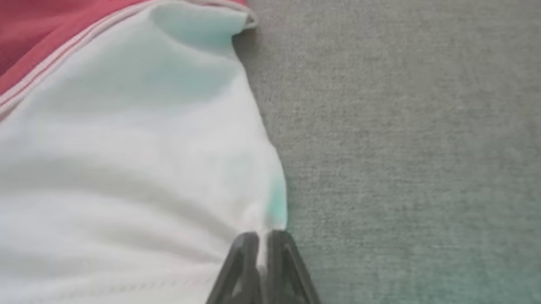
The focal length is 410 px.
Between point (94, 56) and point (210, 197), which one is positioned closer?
point (210, 197)

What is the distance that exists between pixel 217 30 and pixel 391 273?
0.105 m

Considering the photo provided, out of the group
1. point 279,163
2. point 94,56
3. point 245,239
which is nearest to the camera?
point 245,239

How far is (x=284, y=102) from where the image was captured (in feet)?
0.444

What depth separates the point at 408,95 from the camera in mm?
130

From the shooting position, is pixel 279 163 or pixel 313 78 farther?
pixel 313 78

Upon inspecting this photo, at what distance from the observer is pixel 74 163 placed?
11.8 centimetres

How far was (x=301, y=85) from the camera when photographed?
5.53 inches

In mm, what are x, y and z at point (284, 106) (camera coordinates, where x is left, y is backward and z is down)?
(-4, -134, -14)

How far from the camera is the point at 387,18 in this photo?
165 mm

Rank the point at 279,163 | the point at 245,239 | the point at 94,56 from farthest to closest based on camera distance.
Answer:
the point at 94,56
the point at 279,163
the point at 245,239

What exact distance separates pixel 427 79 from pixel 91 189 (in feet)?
0.355

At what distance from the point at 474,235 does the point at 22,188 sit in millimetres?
123

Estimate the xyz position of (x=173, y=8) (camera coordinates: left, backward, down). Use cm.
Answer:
(3.3, -14.6, -4.8)

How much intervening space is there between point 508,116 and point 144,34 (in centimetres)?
11.4

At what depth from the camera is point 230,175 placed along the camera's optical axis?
11.3 cm

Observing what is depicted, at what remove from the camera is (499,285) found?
0.085 m

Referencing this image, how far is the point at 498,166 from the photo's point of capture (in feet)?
0.351

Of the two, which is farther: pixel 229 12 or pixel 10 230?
pixel 229 12

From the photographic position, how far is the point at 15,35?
0.159 m

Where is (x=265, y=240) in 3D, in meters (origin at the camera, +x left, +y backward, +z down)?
(0.001, -0.094, 0.021)

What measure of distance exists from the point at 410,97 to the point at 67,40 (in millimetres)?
120

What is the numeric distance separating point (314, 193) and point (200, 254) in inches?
1.32
